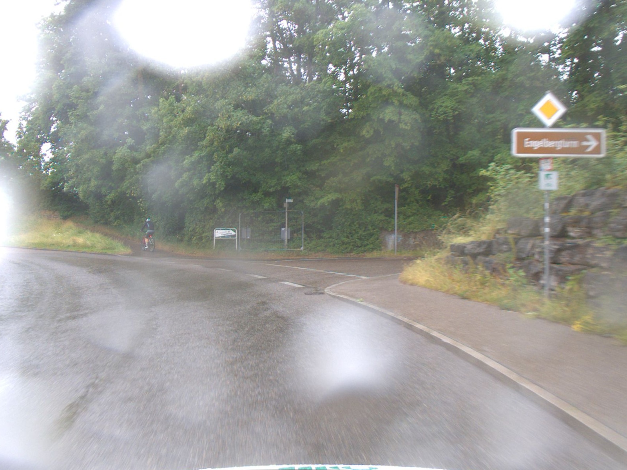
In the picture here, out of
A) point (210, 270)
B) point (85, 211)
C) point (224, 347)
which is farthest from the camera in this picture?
point (85, 211)

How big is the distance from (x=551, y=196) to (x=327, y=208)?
56.9 ft

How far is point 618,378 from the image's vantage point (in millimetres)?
6244

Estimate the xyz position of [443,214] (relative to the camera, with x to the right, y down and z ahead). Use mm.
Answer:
(6353, -970, 31247)

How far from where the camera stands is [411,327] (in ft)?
32.8

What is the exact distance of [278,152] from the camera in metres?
29.0

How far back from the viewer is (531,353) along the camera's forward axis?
7.49 m

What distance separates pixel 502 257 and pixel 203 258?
730 inches

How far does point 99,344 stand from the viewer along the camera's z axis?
8390 millimetres

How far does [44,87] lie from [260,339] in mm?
45379

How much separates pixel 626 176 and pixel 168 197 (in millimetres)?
27334

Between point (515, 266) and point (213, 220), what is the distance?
22.3 metres

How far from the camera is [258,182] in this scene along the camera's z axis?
31105 mm

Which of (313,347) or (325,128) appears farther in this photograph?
(325,128)

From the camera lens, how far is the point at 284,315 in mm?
11145

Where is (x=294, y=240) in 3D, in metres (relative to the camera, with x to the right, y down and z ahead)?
(-0.94, 0.25, 30.84)

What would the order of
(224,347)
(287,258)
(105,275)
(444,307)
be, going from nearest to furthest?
1. (224,347)
2. (444,307)
3. (105,275)
4. (287,258)

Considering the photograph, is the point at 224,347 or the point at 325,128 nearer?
the point at 224,347

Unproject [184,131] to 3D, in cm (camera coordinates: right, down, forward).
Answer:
(-644, -495, 3149)

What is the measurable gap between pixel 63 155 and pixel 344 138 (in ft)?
76.2

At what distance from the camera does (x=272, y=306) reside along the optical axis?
12528 millimetres

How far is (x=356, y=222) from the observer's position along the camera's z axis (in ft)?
96.5

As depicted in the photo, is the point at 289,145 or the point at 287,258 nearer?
the point at 287,258
